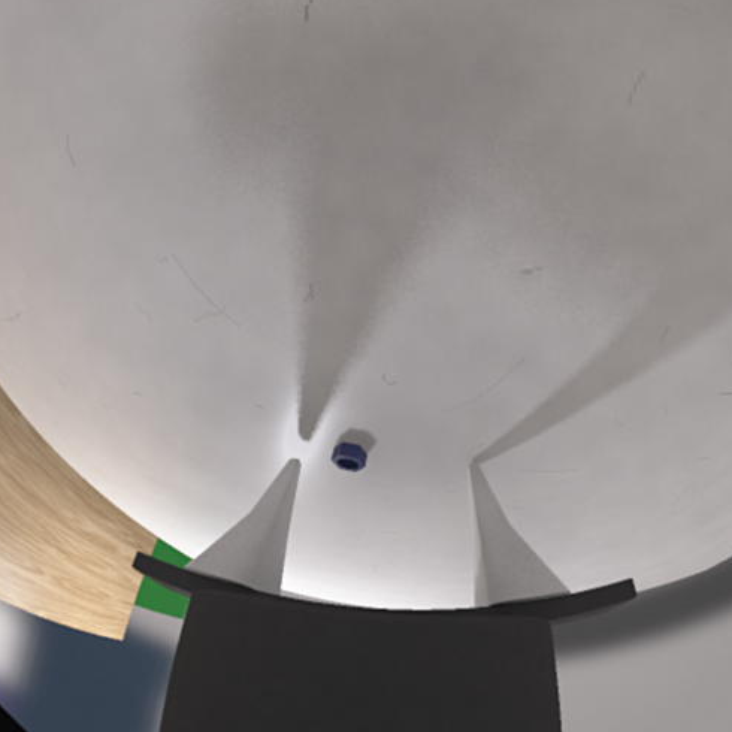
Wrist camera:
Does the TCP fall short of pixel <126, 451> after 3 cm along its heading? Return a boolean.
false
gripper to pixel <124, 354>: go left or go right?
left
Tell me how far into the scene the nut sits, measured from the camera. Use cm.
9.9
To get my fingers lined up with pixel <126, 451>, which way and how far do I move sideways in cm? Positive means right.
-16.2
